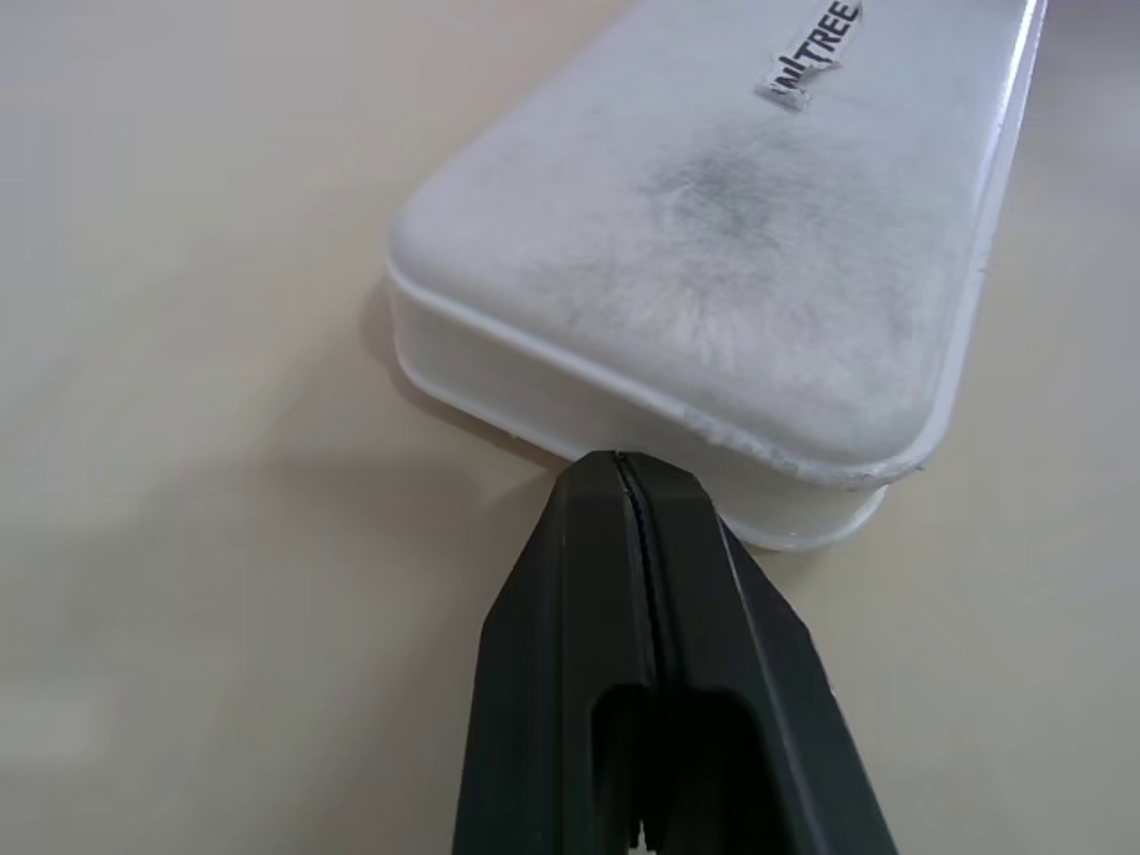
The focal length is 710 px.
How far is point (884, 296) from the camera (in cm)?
9.3
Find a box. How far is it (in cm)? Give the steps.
Position in the image: (711, 230)
Opposite edges: (448, 165), (980, 292)
Span in the image = √((980 − 448)² + (292 − 165)²) = 547 px
True span ≈ 8.0 cm
Depth = focal length × true span ÷ span in the image = 710 × 8.0 ÷ 547 = 10.4 cm
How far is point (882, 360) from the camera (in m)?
0.087
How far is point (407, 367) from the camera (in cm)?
10.8
